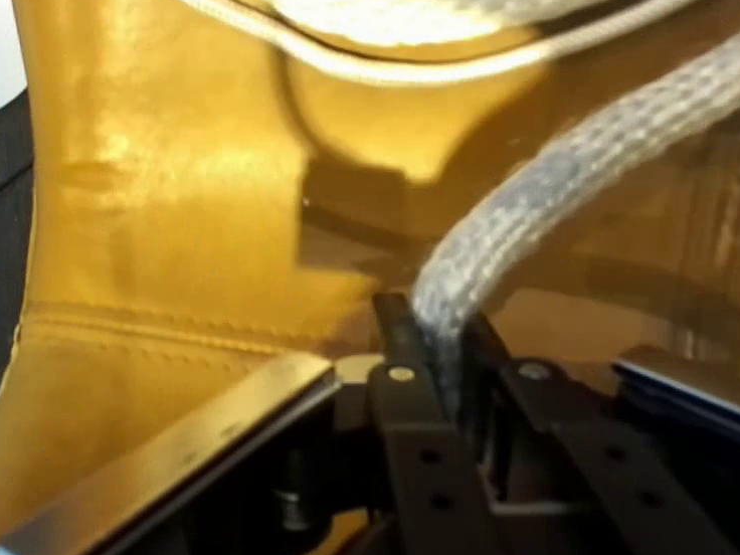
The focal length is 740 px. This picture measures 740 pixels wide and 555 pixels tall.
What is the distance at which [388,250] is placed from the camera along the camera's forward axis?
0.715ft

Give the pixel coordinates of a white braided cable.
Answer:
(593, 148)

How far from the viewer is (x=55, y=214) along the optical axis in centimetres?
22.9

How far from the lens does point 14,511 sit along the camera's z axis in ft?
0.607

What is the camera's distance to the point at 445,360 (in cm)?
15.2

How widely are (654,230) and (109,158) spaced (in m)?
0.160

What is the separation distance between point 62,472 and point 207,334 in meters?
0.057

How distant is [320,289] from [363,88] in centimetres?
6.0

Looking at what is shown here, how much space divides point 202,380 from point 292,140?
0.076 metres

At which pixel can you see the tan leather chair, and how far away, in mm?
[143,236], 226 mm

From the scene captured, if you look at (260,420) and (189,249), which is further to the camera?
(189,249)

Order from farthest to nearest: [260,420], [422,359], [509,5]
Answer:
[509,5]
[422,359]
[260,420]

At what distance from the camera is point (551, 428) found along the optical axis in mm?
107

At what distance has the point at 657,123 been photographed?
153 millimetres

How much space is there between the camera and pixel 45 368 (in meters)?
0.216

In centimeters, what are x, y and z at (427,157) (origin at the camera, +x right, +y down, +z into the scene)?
(1.6, -3.4, 20.7)

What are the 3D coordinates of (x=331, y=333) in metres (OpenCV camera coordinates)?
(-0.012, 0.017, 0.222)

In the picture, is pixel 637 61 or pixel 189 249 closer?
pixel 637 61

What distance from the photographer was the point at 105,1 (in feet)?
0.686
